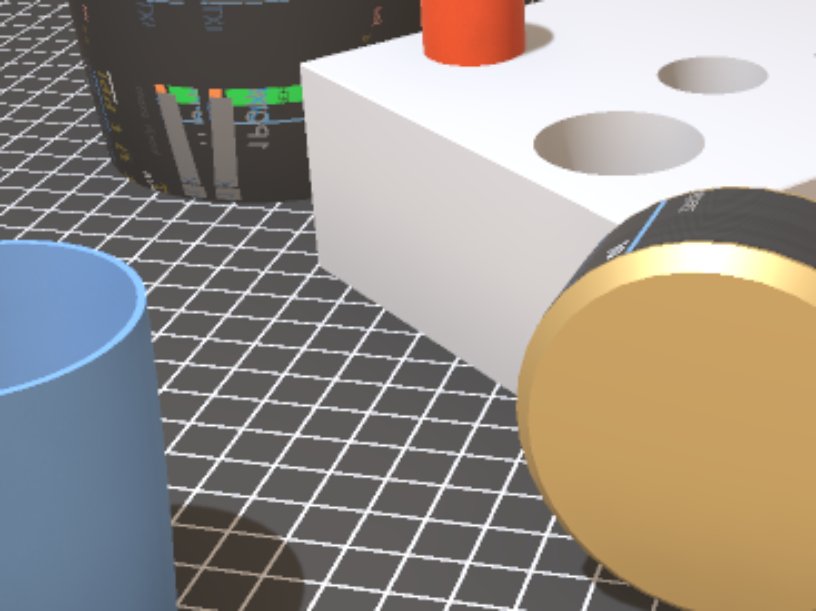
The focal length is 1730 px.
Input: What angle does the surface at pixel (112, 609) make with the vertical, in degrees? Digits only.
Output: 3
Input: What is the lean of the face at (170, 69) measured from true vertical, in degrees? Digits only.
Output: 5
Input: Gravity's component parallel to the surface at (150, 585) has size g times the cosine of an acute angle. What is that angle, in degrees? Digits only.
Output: 4
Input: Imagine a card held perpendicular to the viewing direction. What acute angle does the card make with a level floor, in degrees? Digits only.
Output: 63
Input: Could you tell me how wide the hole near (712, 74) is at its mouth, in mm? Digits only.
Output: 29
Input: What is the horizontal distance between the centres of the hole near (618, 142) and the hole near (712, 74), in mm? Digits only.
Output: 53
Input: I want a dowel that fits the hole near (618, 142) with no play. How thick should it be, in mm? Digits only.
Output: 42
